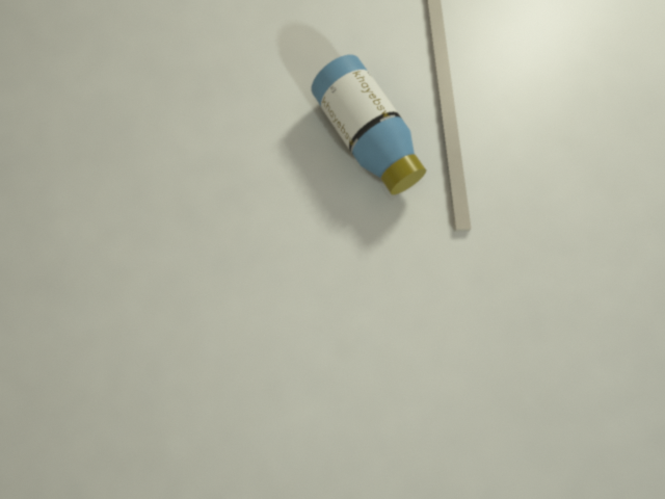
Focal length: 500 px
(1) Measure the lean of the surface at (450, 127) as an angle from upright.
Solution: 90 deg
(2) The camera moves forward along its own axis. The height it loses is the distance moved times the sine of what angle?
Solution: 73 deg
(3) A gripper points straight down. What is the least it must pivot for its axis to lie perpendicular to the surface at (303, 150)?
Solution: 0 deg
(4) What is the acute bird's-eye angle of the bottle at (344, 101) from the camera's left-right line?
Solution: 59 deg
